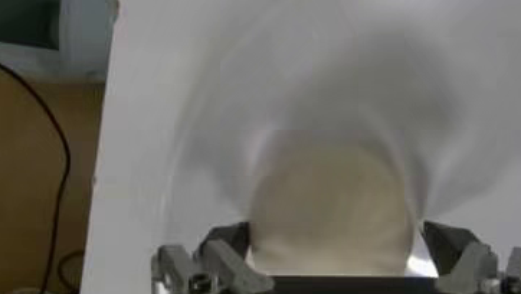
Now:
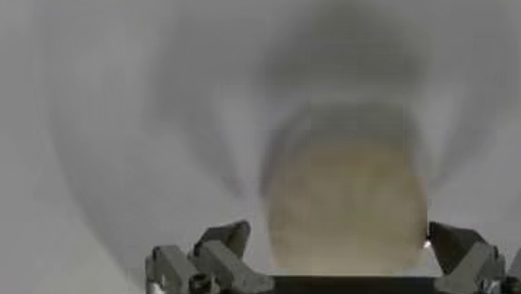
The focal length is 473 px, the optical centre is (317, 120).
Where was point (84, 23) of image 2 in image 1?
[209, 177]
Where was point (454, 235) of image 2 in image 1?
on the gripper
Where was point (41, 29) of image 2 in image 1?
[169, 180]
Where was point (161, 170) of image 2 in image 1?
out of view
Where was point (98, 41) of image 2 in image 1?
[218, 193]
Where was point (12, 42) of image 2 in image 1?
[134, 174]
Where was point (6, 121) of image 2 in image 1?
[115, 247]
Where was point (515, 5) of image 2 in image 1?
out of view
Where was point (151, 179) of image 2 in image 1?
out of view
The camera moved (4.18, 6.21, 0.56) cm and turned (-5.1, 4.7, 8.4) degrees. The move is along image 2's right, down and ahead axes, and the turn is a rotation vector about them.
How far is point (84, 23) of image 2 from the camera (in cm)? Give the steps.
In image 1: (209, 177)
Lens distortion: small
Corrected for the turn = (209, 177) rotated by (5.1, -4.7, -8.4) degrees = (175, 154)
Parallax in y = 154 - 23 = 131 px
Pixels from centre = 154 - 120 = 34 px
Depth = (focal length * move down - pixels from centre * move ahead) / parallax = (473 * 6.21 - 34 * 0.56) / 131 = (2937.33 - 19.04) / 131 = 2918.29 / 131 = 22.3 cm
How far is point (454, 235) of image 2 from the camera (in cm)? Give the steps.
In image 1: it moves with the camera, so can't triangulate
Depth by eye: about 20.5 cm
